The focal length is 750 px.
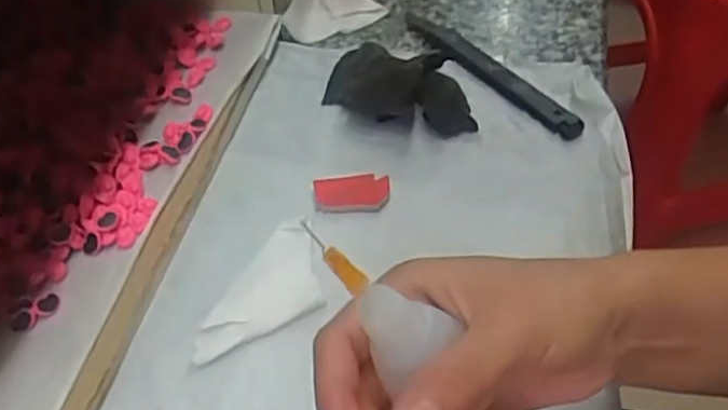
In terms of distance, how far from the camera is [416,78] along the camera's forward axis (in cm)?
41.4

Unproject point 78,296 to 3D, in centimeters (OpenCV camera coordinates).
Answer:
(-12.9, 4.1, 33.4)

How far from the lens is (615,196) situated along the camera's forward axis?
1.322 ft

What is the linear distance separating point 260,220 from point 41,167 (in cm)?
10.9

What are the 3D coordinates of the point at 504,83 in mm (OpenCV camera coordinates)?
(83, -72, 446)

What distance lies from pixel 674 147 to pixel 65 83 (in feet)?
3.25

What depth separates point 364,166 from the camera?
1.334ft

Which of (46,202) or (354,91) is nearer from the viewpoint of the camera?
(46,202)

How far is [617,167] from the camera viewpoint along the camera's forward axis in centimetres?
41.3

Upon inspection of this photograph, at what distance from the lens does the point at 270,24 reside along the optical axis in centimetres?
46.3

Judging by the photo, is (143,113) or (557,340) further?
(143,113)

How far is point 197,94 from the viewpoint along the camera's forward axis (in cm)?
42.3

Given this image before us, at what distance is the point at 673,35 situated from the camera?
1.03m

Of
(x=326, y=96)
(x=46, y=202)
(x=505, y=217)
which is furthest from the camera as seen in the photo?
(x=326, y=96)

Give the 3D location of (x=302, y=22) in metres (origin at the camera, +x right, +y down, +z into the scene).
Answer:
(-0.040, -0.119, 0.485)

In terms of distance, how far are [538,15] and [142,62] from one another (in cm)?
26.5

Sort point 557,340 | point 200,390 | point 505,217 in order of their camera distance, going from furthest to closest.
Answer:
point 505,217 > point 200,390 > point 557,340

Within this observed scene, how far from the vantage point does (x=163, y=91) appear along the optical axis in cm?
41.8

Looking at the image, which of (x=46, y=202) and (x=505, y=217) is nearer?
(x=46, y=202)

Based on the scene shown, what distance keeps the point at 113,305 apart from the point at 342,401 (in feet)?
0.51

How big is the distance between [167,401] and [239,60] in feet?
0.69

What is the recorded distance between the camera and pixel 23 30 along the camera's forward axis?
1.424 ft

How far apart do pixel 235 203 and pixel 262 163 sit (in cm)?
3.3
